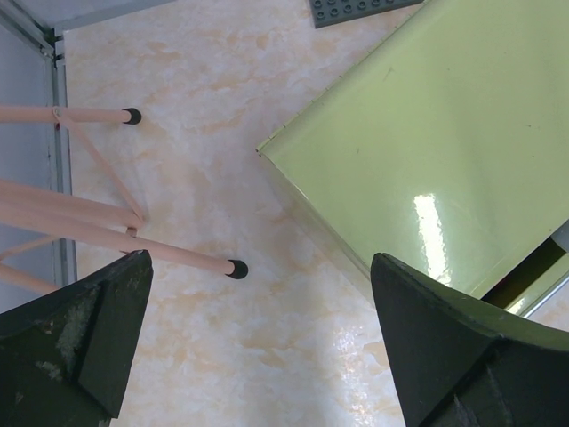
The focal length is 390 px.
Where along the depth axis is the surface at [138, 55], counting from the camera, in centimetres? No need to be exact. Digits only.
48

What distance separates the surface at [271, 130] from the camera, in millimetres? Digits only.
441

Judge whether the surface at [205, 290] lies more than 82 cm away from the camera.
No

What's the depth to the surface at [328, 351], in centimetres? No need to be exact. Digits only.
39

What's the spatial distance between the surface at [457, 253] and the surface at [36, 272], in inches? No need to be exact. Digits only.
17

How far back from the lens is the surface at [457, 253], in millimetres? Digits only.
219

